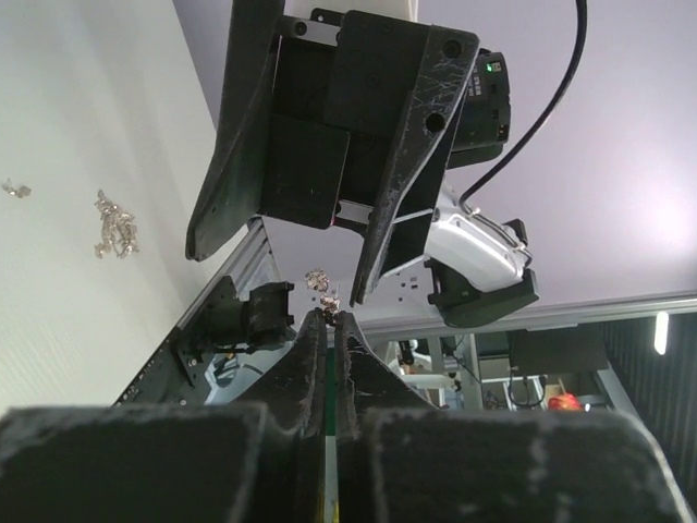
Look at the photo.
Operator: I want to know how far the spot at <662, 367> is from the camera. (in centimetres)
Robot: 353.6 cm.
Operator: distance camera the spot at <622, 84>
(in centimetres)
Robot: 75.0 cm.
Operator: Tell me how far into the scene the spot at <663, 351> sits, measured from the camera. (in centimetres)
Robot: 348.0 cm.
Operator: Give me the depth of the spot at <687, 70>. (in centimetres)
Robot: 73.1 cm.
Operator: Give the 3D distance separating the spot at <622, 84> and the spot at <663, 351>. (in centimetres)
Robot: 345.1 cm.
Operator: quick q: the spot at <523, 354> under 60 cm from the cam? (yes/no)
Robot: No.
